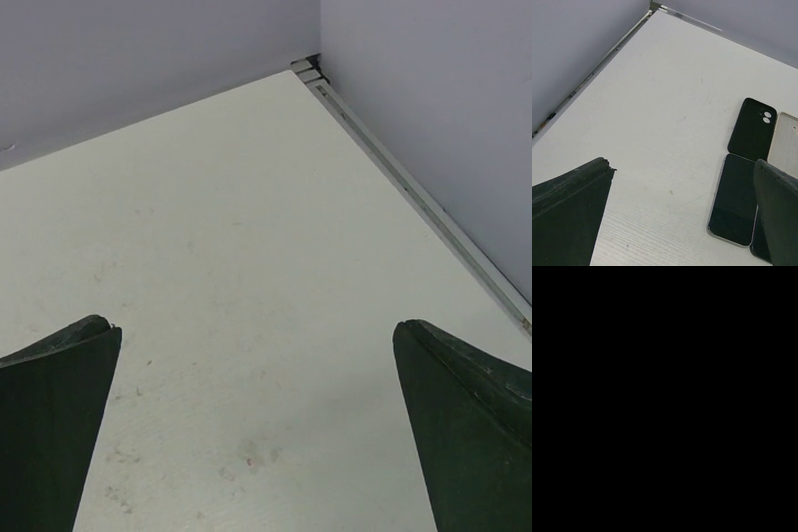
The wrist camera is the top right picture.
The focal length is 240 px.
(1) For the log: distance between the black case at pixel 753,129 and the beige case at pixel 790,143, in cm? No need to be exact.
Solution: 8 centimeters.
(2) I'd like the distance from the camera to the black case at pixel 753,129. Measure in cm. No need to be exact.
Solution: 48 centimeters.
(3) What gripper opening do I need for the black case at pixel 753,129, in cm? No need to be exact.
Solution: 8 centimeters.
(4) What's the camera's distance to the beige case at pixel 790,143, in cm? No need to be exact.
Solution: 48 centimeters.
